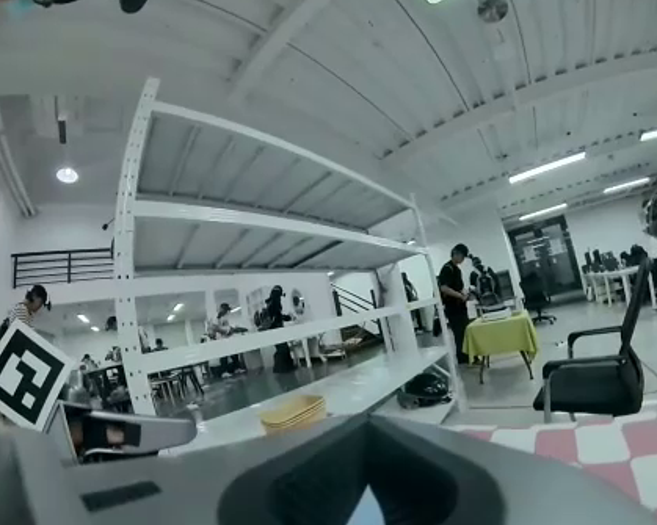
- Compute the depth of point (253, 118) in camera coordinates.
(A) 1504 cm (B) 370 cm (C) 746 cm (D) 184 cm
- D
- I'd like to know which is nearer the camera: point (485, 162) or point (350, 137).
(A) point (485, 162) (B) point (350, 137)
- B
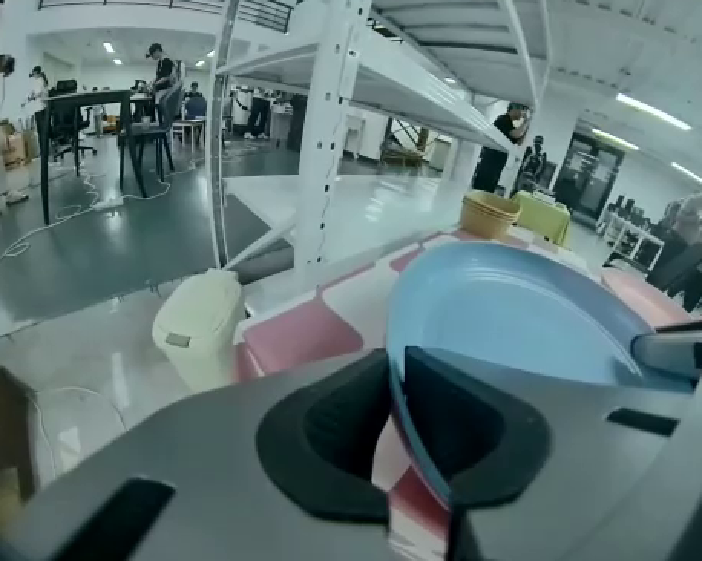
- Compute the depth of point (491, 256) in camera coordinates.
(A) 18 cm (B) 31 cm
- A
- I'd like to know which is nearer the camera: point (212, 368) or point (325, 163).
(A) point (212, 368) (B) point (325, 163)
- B
